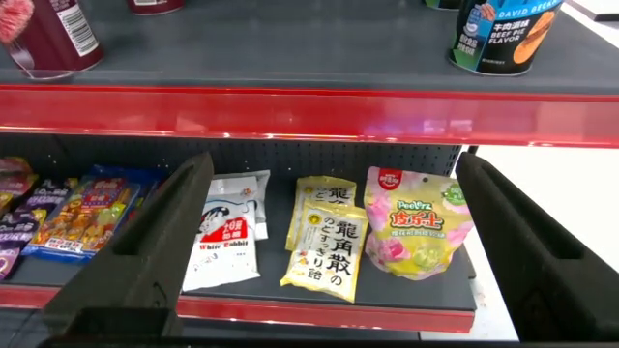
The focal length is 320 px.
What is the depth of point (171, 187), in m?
0.10
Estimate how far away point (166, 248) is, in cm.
8.6
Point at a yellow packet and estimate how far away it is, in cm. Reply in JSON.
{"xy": [327, 241], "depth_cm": 60.2}
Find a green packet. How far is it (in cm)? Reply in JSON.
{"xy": [417, 227], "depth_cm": 51.2}
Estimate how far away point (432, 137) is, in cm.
24.6
